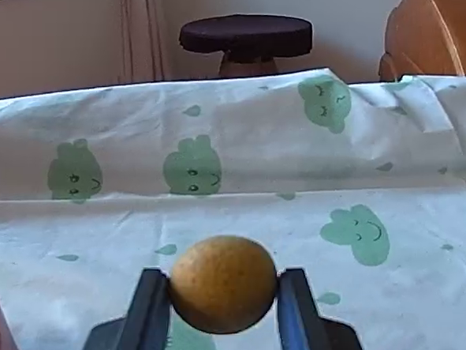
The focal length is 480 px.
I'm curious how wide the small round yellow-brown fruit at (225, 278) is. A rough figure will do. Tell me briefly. Maybe 26 mm.
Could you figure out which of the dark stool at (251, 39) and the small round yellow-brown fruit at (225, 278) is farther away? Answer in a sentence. The dark stool is further.
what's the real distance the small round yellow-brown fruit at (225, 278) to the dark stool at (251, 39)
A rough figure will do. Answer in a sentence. It comes to 1929 mm.
